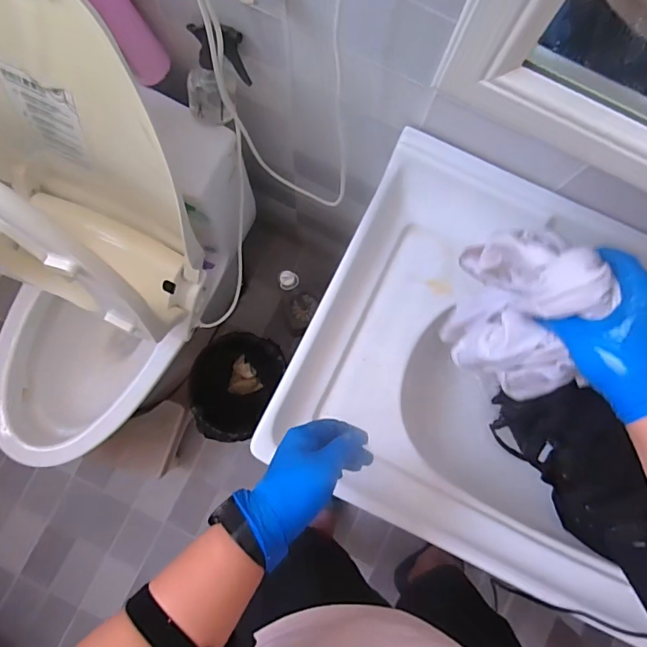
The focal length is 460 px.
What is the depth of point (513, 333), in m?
0.418
